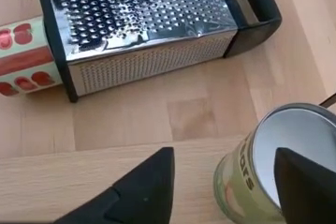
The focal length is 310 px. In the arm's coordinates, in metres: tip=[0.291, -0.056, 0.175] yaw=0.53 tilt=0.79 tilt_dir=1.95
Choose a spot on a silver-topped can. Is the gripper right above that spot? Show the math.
Silver-topped can: pixel (311, 133)
Going straight down, the gripper lands at: (184, 212)
Gap right in the image ≈ 0.062 m
Gap up in the image ≈ 0.033 m
Image right, in the arm's axes = (cos(yaw), sin(yaw)) = (cos(0.53), sin(0.53)) = (0.863, 0.506)
Image up, in the arm's axes = (-sin(yaw), cos(yaw)) = (-0.506, 0.863)
Move = gap right · image right + gap up · image up = 0.062 · (0.863, 0.506) + 0.033 · (-0.506, 0.863) = (0.037, 0.060) m
Target = tip + move = (0.291, -0.056) + (0.037, 0.060) = (0.328, 0.004) m
Distance to move = √(0.037² + 0.060²) = 0.070 m
Lined up (within 0.02 m)? 0.070 ≥ 0.02, so no
